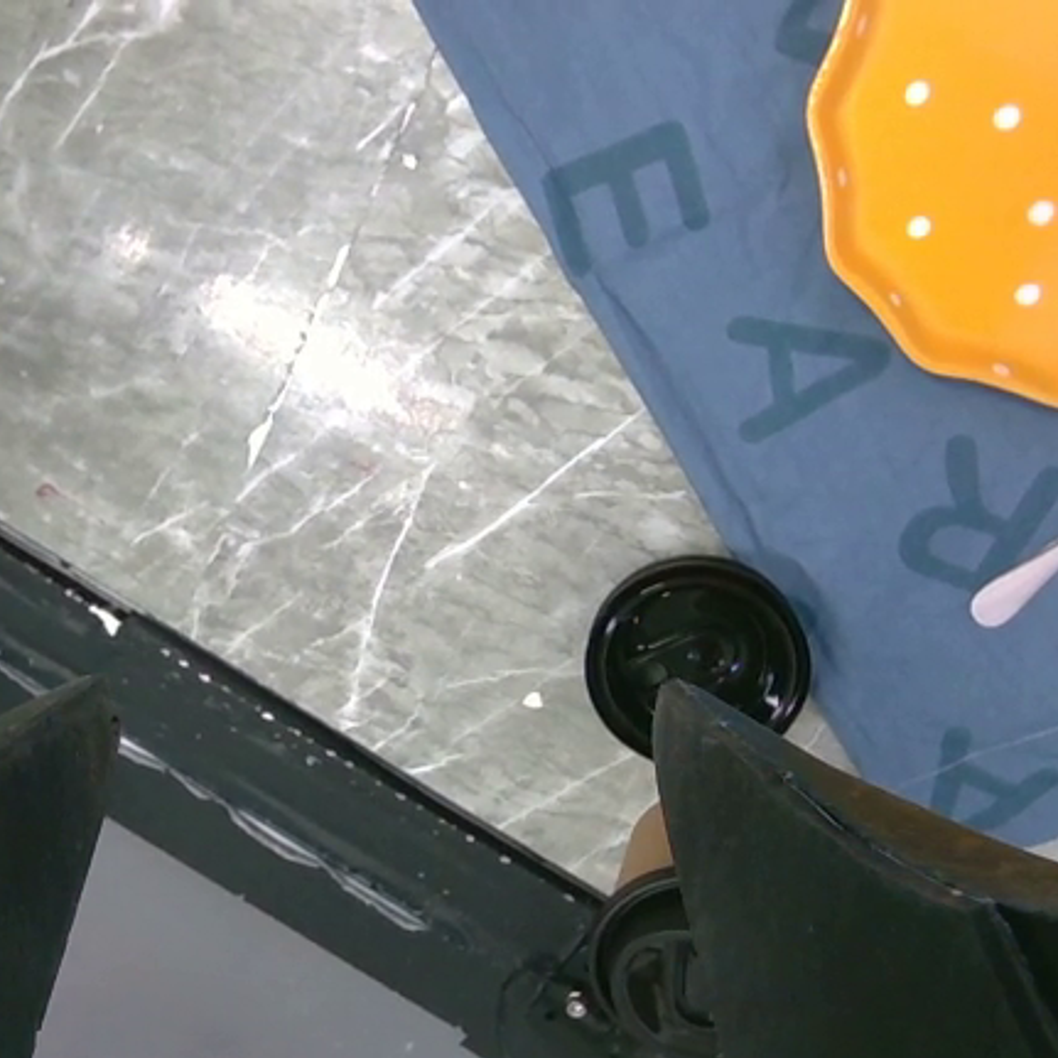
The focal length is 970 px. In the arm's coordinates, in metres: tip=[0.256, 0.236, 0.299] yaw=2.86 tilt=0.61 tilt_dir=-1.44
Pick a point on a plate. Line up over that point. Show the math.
Plate: pixel (997, 160)
Spot straight below the gripper: (593, 422)
Gap right in the image ~ 0.136 m
Gap up in the image ~ 0.100 m
Image right, in the arm's axes = (cos(yaw), sin(yaw)) = (cos(2.86), sin(2.86)) = (-0.961, 0.278)
Image up, in the arm's axes = (-sin(yaw), cos(yaw)) = (-0.278, -0.961)
Move = gap right * image right + gap up * image up = 0.136 * (-0.961, 0.278) + 0.100 * (-0.278, -0.961) = (-0.158, -0.058) m
Goal = tip + move = (0.256, 0.236) + (-0.158, -0.058) = (0.098, 0.178) m
Distance to move = sqrt((-0.158)**2 + (-0.058)**2) = 0.168 m
Already lined up (within 0.02 m)? 0.168 >= 0.02, so no
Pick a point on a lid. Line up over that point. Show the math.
Lid: pixel (698, 619)
Spot straight below the gripper: (593, 422)
Gap right in the image ~ 0.050 m
Gap up in the image ~ -0.075 m
Image right, in the arm's axes = (cos(yaw), sin(yaw)) = (cos(2.86), sin(2.86)) = (-0.961, 0.278)
Image up, in the arm's axes = (-sin(yaw), cos(yaw)) = (-0.278, -0.961)
Move = gap right * image right + gap up * image up = 0.050 * (-0.961, 0.278) + (-0.075) * (-0.278, -0.961) = (-0.027, 0.086) m
Goal = tip + move = (0.256, 0.236) + (-0.027, 0.086) = (0.229, 0.322) m
Distance to move = sqrt((-0.027)**2 + 0.086**2) = 0.090 m
Already lined up (within 0.02 m)? 0.090 >= 0.02, so no
